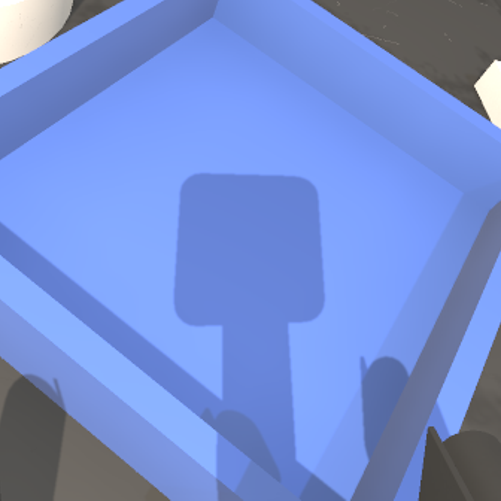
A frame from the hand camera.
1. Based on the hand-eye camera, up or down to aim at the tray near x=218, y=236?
To point right at the tray, the image-frame shift for the gripper is up.
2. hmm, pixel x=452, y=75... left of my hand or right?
With the gripper as reference, pixel x=452, y=75 sits to the right.
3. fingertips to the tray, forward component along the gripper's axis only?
The approach-axis offset between the TCP and the tray is 9.8 centimeters.
